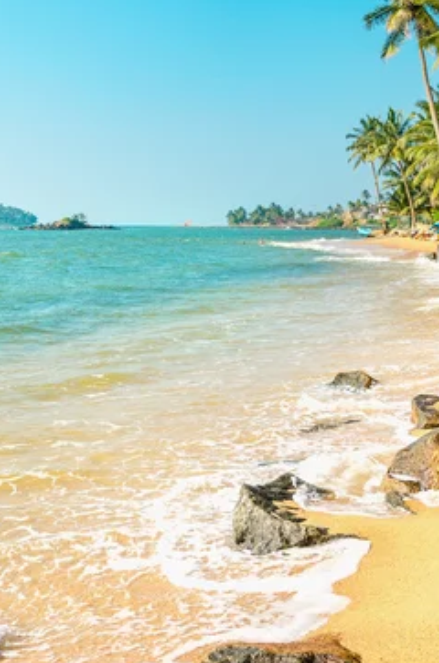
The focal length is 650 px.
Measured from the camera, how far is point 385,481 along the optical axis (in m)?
5.55

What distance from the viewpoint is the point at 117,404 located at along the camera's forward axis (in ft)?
29.2

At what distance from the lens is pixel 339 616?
379 cm

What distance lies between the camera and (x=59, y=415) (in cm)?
843

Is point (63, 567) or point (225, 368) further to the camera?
point (225, 368)

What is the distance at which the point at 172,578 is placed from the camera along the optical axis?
4.41 metres

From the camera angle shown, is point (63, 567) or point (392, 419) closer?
point (63, 567)

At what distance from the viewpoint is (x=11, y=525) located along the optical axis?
17.6ft

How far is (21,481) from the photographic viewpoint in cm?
630

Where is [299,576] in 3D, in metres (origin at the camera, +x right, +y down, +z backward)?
(0.51, 1.56, -4.30)

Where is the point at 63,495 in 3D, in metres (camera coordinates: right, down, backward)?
(-1.38, 1.45, -5.90)

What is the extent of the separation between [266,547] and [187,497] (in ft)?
3.97

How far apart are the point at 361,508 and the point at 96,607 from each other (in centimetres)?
218

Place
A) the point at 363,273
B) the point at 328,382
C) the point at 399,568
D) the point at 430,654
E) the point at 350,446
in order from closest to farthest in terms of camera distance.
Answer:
1. the point at 430,654
2. the point at 399,568
3. the point at 350,446
4. the point at 328,382
5. the point at 363,273

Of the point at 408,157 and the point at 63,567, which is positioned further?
the point at 408,157

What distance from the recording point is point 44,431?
7.79 metres

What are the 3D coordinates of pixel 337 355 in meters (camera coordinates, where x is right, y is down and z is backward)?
(2.09, 0.41, -11.56)

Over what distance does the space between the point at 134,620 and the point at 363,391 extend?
537cm

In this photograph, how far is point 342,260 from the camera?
4396 centimetres

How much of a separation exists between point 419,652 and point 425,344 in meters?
9.23

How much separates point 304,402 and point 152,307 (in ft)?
41.4

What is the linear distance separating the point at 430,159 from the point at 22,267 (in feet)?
101

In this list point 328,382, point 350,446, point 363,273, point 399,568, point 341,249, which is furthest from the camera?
point 341,249
